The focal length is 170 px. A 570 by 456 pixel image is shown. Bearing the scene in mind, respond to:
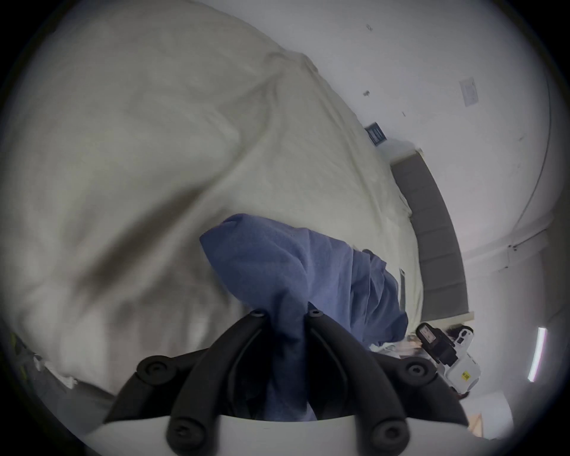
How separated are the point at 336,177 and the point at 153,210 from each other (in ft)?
1.047

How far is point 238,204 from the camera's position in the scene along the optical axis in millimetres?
156

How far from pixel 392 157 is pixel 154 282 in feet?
5.124

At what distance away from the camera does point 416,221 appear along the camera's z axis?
32.31 inches

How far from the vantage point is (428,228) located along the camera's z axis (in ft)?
2.449

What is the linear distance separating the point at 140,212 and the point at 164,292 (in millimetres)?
61

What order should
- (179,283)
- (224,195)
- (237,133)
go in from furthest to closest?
(237,133) > (224,195) > (179,283)

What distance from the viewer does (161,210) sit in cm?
10.6

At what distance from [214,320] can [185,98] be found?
227 millimetres

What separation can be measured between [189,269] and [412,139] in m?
1.516

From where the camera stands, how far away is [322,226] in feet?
0.810

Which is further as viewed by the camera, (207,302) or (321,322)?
(207,302)

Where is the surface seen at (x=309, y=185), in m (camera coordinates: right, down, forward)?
(0.037, -0.066, 0.251)

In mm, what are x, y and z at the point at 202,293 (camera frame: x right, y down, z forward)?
(-64, 51, 115)

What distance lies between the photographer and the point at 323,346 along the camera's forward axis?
0.200 feet

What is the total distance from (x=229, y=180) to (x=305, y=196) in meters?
0.115

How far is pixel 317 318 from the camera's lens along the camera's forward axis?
0.080m

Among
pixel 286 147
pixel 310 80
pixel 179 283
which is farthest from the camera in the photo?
pixel 310 80

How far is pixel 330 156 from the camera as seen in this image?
1.118 feet

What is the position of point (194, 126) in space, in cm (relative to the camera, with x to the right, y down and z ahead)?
(-9.3, -10.4, 13.6)

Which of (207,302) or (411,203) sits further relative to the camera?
(411,203)

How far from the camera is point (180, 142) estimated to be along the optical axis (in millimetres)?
125

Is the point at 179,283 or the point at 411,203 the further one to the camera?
the point at 411,203
